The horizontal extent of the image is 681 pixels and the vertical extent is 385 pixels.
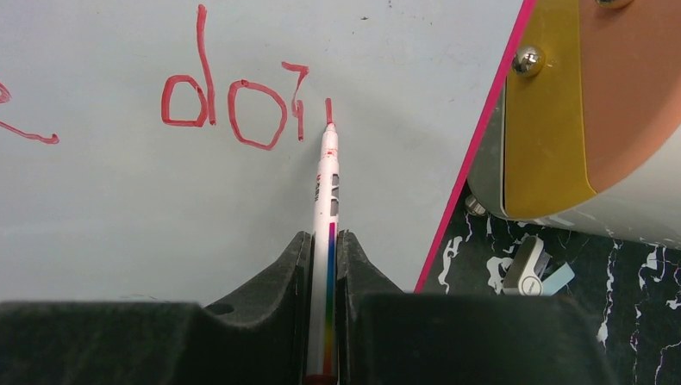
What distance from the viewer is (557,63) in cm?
25.5

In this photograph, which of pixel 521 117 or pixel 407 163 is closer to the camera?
pixel 407 163

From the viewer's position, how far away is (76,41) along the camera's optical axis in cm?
15.0

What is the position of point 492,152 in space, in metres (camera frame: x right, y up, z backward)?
(0.128, 0.033, -0.313)

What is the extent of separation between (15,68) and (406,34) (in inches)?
6.48

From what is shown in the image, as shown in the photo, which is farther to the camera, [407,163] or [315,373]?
[407,163]

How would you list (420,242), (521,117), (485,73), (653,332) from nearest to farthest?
(485,73), (420,242), (521,117), (653,332)

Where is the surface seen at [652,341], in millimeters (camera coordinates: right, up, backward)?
(324, -155, -378)

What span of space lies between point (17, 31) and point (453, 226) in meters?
0.346

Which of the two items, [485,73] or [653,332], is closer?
[485,73]

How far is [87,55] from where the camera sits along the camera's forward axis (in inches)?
6.06

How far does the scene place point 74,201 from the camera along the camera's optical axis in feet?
0.638

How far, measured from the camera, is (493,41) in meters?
0.177

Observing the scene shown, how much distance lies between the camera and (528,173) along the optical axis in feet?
0.870

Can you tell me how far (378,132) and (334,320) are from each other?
0.114m

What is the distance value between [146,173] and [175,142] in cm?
2.5

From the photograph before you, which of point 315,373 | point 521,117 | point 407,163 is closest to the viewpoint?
point 315,373

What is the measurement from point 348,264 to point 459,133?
0.432 feet

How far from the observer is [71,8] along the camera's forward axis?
0.471ft

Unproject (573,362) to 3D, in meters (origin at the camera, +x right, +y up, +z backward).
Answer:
(0.019, -0.014, -0.030)

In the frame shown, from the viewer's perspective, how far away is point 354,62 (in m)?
0.173

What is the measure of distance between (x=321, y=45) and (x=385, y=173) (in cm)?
8.2

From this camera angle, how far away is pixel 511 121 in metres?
0.296
